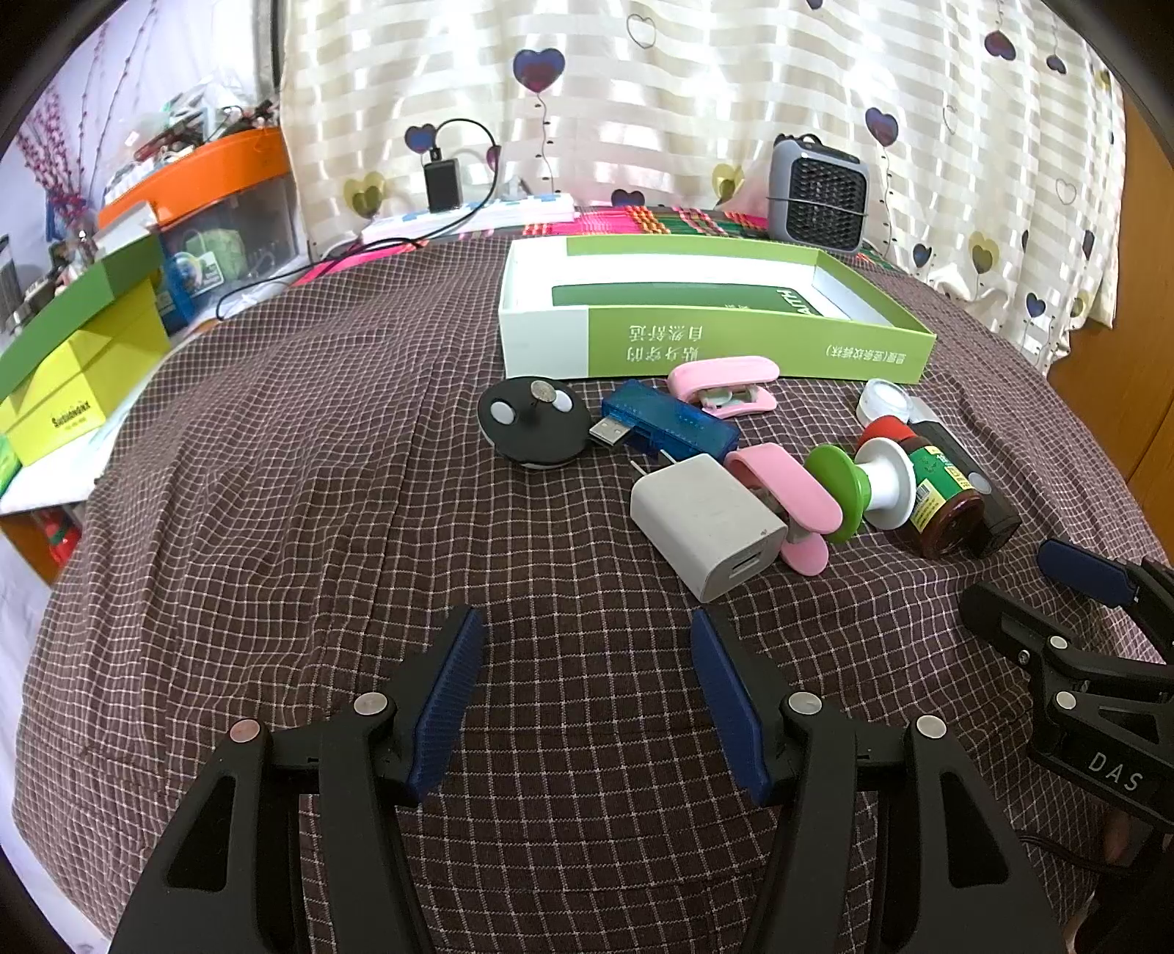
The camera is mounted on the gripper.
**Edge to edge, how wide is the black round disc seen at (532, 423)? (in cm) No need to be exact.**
4 cm.

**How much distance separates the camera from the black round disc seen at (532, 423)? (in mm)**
163 mm.

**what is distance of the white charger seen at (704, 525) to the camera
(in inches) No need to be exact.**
5 in.

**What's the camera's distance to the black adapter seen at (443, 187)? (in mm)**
417 mm.

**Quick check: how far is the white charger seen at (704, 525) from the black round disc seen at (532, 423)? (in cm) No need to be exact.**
7 cm.

